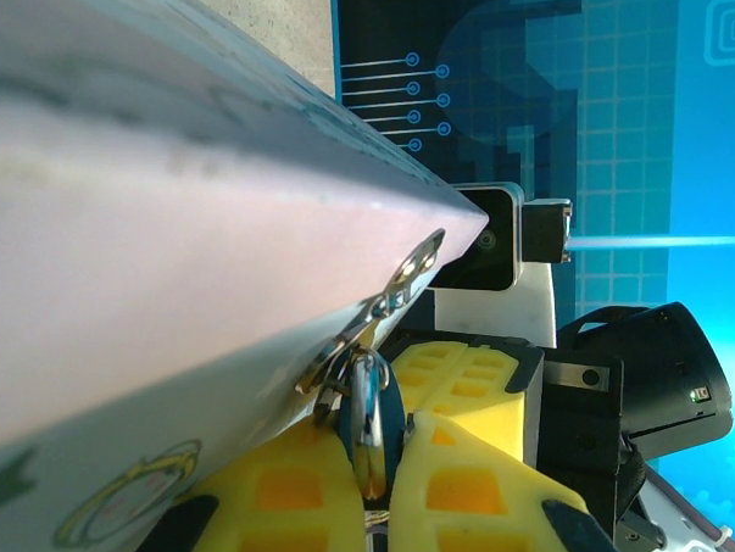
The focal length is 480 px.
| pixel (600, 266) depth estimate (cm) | 60.6 |
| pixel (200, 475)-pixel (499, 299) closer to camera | pixel (200, 475) |
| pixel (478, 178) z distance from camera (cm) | 62.5 |
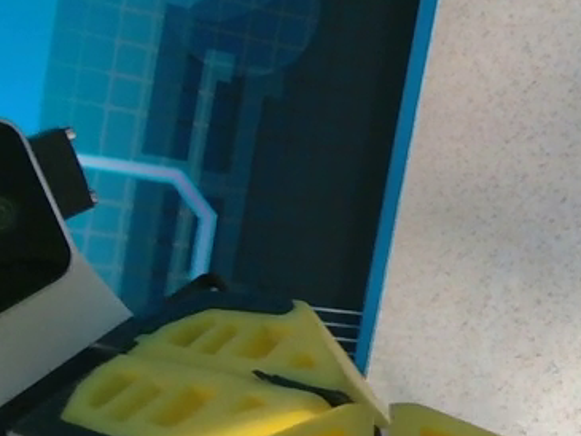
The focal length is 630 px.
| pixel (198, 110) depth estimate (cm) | 75.1 |
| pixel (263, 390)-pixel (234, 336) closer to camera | pixel (263, 390) |
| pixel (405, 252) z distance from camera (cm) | 68.5 |
